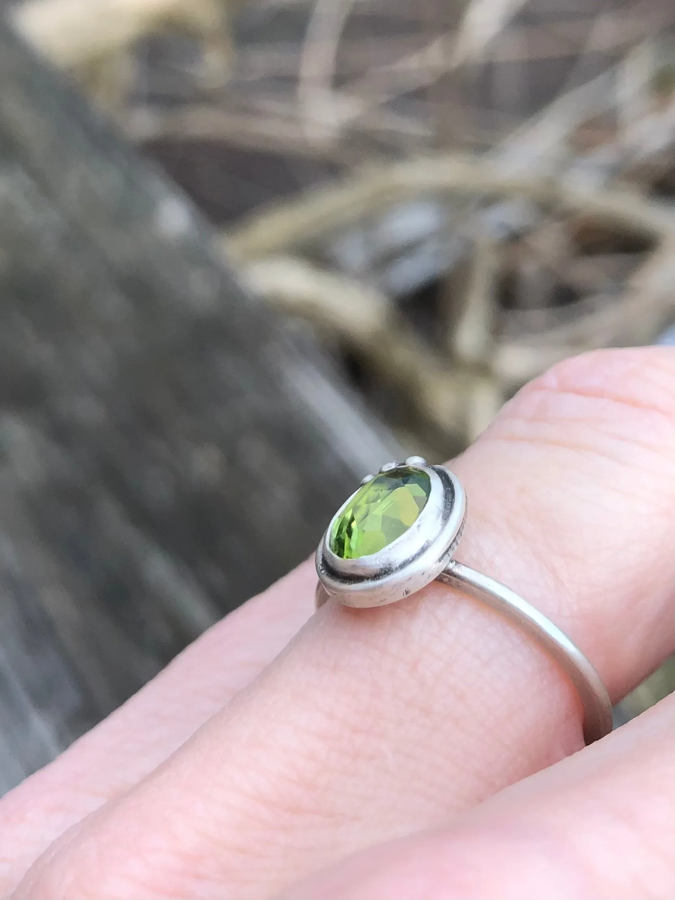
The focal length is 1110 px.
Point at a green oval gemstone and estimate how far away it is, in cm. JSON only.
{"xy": [380, 512], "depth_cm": 6.5}
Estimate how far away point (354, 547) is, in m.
0.064
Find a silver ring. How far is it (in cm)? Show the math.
Position in the image: (421, 553)
Edges: (346, 502), (610, 702)
Span in pixels = √((610 - 346)² + (702 - 502)²) = 331 px
Actual span ≈ 1.9 cm
Distance from the camera = focal length × actual span / span in pixels = 1110 × 1.9 / 331 = 6.4 cm
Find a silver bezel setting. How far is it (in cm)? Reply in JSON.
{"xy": [402, 552], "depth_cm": 6.2}
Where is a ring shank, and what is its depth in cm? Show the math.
Position in the image: (540, 633)
Edges: (319, 584), (610, 703)
Span in pixels = √((610 - 319)² + (703 - 584)²) = 314 px
Actual span ≈ 1.8 cm
Distance from the camera = focal length × actual span / span in pixels = 1110 × 1.8 / 314 = 6.4 cm
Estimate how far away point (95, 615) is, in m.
0.078
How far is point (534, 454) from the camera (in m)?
0.070
